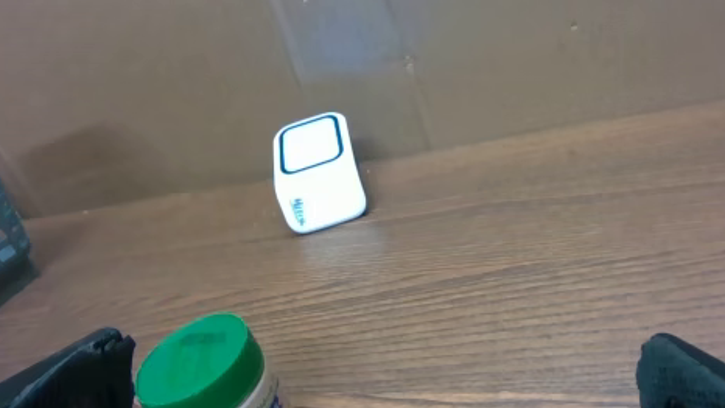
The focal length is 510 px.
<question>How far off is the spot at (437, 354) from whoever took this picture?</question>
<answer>346 millimeters.</answer>
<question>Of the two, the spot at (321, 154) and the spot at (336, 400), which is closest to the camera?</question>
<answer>The spot at (336, 400).</answer>
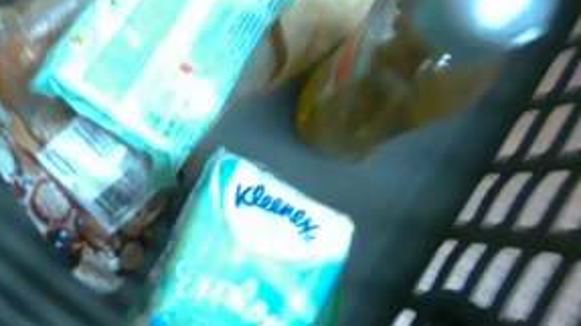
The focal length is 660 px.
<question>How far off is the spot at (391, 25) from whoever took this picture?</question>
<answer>206 millimeters.</answer>
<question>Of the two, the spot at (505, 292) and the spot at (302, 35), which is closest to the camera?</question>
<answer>The spot at (505, 292).</answer>
